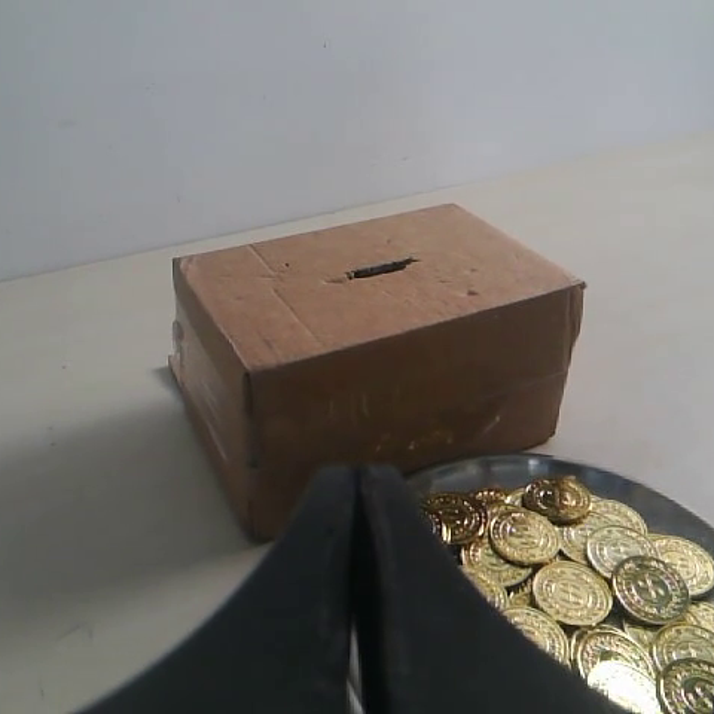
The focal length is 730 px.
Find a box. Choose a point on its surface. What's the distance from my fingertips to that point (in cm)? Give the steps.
Where the fingertips would meet: pixel (366, 519), depth ≈ 12.0 cm
Box: pixel (403, 341), depth ≈ 35.0 cm
Forward = object depth - fingertip depth = 35.0 - 12.0 = 23.0 cm
Right of the fingertips ≈ 2.1 cm
Down from the fingertips ≈ -2.4 cm
Distance = √(forward² + right² + down²) = √(23.0² + 2.1² + (-2.4)²) = 23.2 cm
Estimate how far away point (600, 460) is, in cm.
42.1
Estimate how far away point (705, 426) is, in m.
0.448
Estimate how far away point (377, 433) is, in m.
0.368
